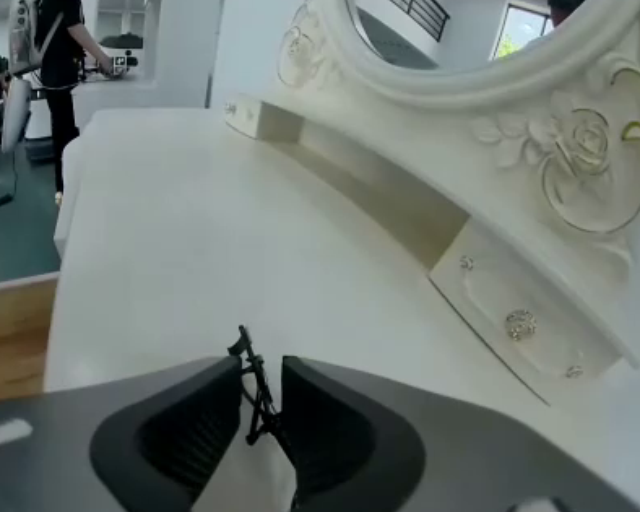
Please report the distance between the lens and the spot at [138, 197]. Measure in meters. The spot at [138, 197] sits about 0.221 meters away.
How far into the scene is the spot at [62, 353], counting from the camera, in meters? 0.093 meters.
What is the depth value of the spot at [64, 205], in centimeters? Around 21.1 centimeters.
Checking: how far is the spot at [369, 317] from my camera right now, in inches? About 8.0 inches.
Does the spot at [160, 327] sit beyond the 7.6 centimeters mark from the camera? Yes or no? yes
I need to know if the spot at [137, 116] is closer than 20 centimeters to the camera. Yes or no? no
